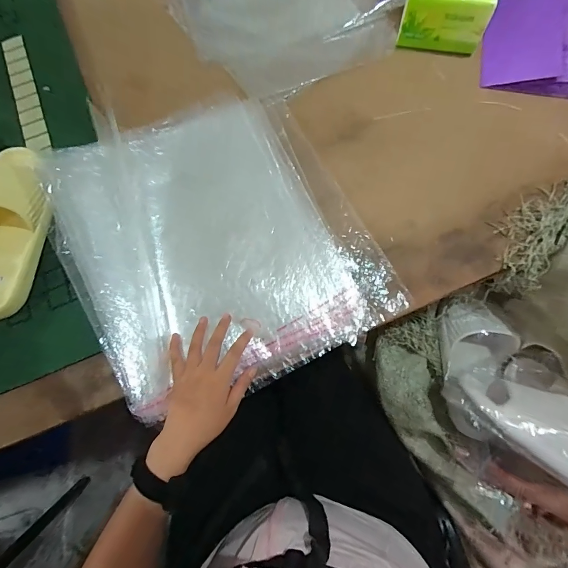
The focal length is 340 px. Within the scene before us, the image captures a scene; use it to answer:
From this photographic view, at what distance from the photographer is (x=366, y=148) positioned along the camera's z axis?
0.538 meters

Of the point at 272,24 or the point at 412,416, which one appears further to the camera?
the point at 272,24

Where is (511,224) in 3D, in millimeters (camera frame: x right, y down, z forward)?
(325, -85, 489)

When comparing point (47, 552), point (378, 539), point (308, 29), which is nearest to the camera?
point (378, 539)

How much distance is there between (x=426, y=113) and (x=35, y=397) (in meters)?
0.683

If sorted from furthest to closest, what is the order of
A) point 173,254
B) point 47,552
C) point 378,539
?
point 47,552, point 173,254, point 378,539

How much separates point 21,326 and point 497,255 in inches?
26.22

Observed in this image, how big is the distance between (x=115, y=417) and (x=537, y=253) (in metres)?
1.077

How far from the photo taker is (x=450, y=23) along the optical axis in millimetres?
546

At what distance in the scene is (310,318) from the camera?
447mm

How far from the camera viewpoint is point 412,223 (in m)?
0.498

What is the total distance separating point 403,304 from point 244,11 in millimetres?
609

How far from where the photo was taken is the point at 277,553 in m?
0.353

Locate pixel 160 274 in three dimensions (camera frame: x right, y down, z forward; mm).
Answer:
(-169, -13, 466)

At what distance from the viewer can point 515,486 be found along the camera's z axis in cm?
47.5

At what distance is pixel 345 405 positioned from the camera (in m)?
0.568

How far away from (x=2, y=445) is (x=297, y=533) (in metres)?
0.363

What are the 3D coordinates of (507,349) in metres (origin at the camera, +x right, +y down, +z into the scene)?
(0.358, 0.106, 0.548)

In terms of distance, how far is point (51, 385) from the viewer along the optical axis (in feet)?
1.366

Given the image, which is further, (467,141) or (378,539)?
(467,141)

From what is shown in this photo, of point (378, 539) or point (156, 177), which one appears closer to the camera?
point (378, 539)

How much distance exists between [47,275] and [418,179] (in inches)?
21.91

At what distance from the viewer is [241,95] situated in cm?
55.1
